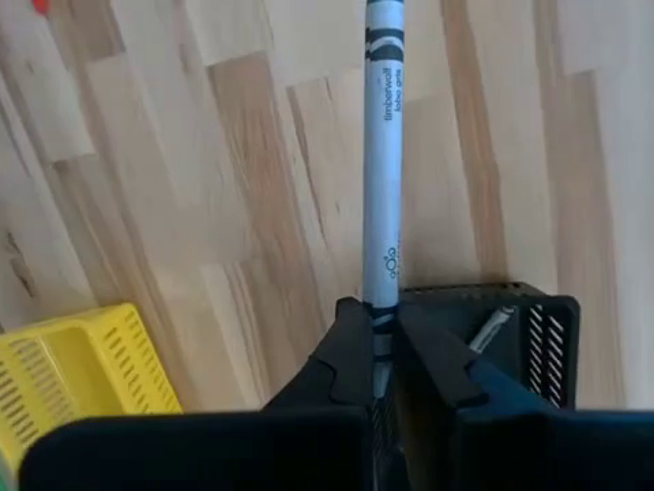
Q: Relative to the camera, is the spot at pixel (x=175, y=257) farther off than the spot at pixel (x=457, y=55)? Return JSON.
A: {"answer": true}
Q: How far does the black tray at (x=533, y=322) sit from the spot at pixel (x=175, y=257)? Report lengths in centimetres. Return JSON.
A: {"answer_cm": 23.0}
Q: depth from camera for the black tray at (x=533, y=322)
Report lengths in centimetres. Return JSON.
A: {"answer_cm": 25.4}
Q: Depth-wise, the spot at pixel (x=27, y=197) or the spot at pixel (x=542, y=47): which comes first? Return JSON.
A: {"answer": "spot at pixel (x=542, y=47)"}
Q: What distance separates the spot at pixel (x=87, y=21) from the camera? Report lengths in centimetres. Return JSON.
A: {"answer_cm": 26.1}
